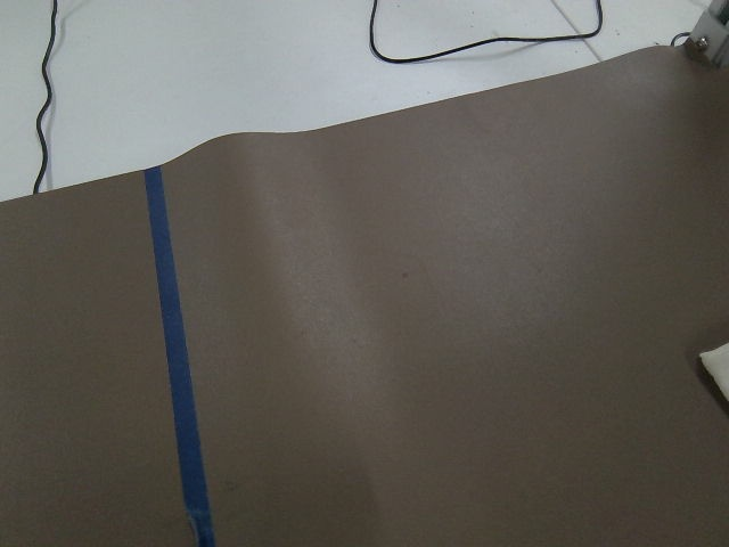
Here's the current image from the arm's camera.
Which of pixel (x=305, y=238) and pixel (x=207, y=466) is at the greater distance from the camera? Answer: pixel (x=305, y=238)
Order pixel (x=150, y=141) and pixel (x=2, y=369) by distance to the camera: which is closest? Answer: pixel (x=2, y=369)
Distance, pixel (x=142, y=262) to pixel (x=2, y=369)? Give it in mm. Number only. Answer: 83
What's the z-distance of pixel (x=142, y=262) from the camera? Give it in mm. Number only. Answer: 287
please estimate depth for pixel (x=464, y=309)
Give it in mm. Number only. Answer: 269
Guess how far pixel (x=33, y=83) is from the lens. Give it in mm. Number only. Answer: 519
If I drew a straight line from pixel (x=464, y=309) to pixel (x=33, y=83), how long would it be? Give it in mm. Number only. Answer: 497
